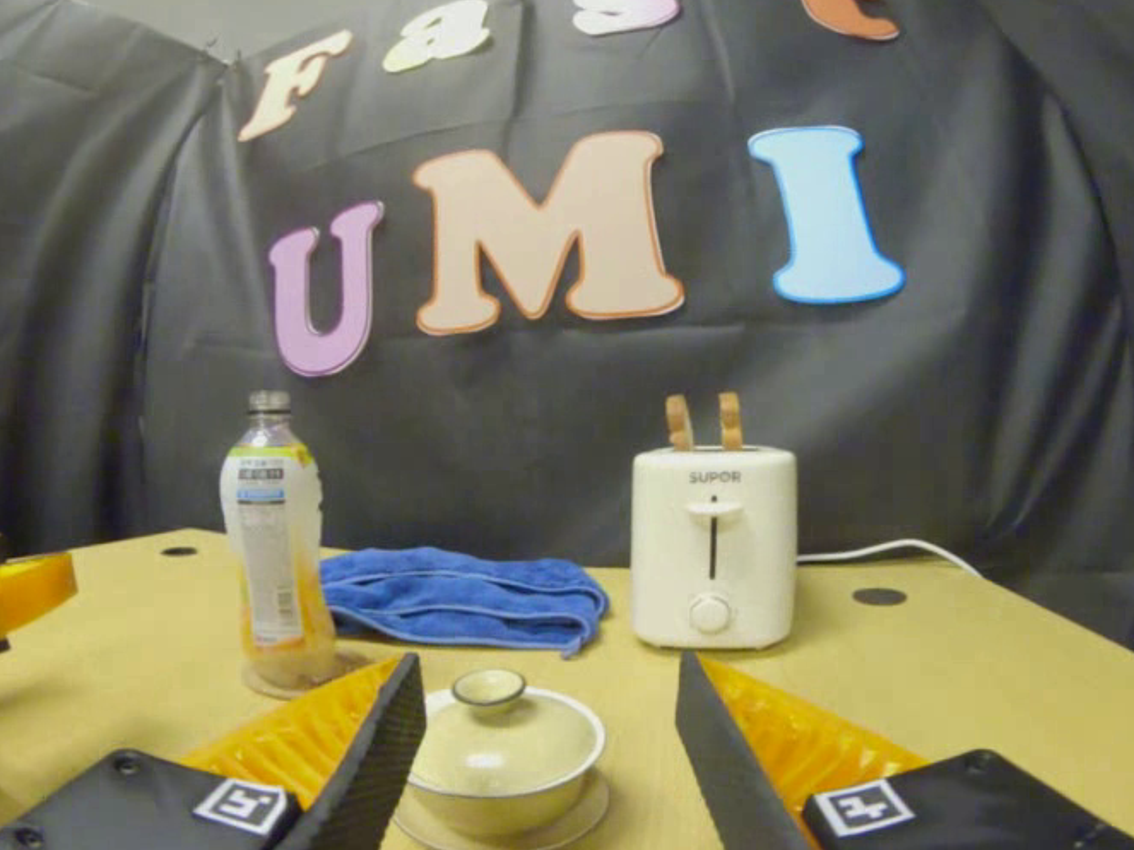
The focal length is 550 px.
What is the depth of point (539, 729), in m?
0.193
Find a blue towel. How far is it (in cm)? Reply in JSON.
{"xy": [416, 594], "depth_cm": 48.7}
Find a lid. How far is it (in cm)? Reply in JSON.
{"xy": [515, 739], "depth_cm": 18.5}
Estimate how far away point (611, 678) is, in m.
0.385
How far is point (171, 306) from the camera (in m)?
0.903
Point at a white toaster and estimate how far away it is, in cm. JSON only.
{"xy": [712, 495], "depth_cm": 42.5}
